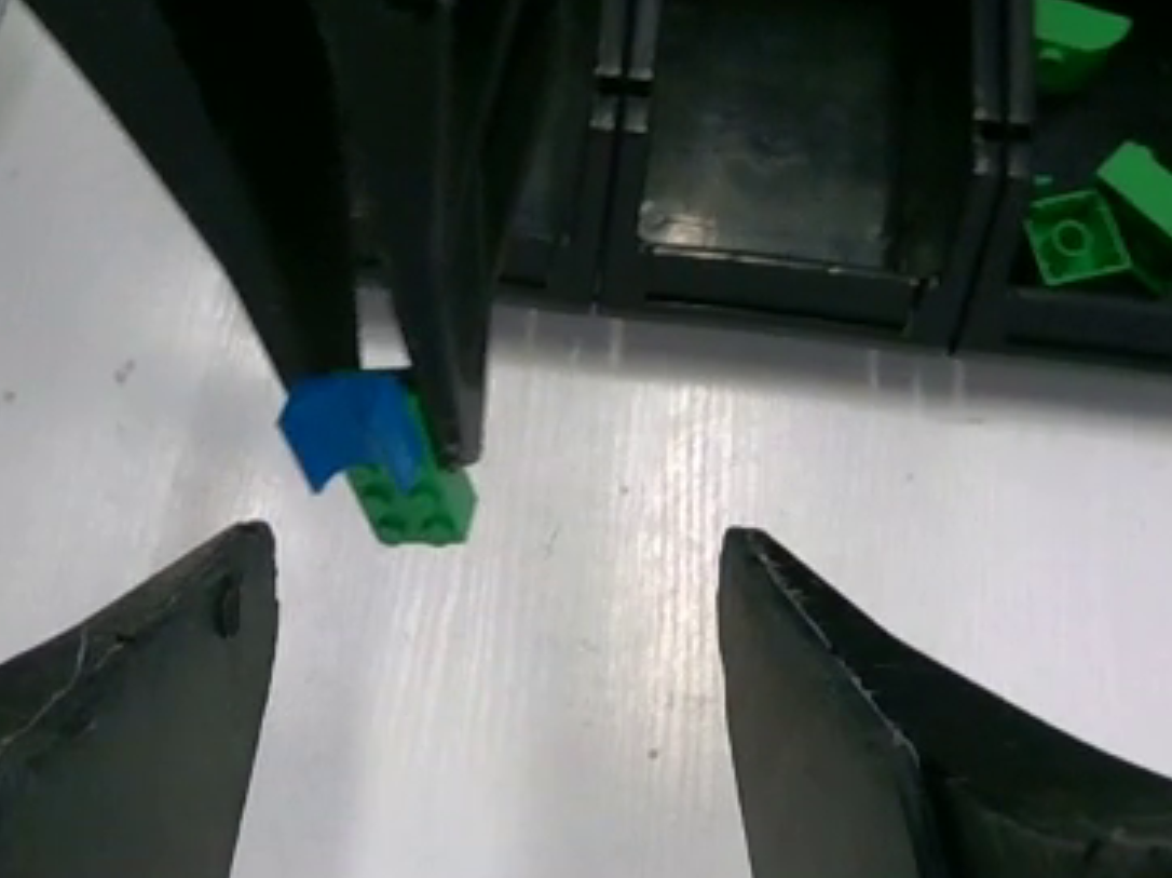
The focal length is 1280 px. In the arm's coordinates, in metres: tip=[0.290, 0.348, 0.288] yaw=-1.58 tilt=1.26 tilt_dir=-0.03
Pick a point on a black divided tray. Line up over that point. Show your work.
Black divided tray: at (830, 293)
Spot straight below the gripper: (489, 775)
Gap right in the picture: about 0.111 m
Gap up in the picture: about 0.151 m
Picture right, in the arm's axes = (cos(yaw), sin(yaw)) = (cos(-1.58), sin(-1.58)) = (-0.009, -1.000)
Picture up, in the arm's axes = (-sin(yaw), cos(yaw)) = (1.000, -0.009)
Move = gap right * picture right + gap up * picture up = 0.111 * (-0.009, -1.000) + 0.151 * (1.000, -0.009) = (0.150, -0.112) m
Target = tip + move = (0.290, 0.348) + (0.150, -0.112) = (0.440, 0.236) m
Distance to move = sqrt(0.150^2 + (-0.112)^2) = 0.187 m
Lined up to begin with (within 0.02 m)? 0.187 >= 0.02, so no
